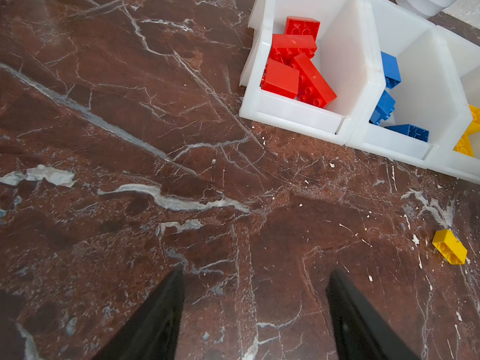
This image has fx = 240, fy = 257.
### Is the blue brick seen at [390, 66] positioned to the right of the end effector? Answer yes or no.
yes

### With the small yellow lego seen at [449, 245] as the fixed target, is the blue brick seen at [390, 66] moved down or up in the image?
down

### If the gripper wants to line up with the small yellow lego seen at [449, 245], which way should it move laterally?
right

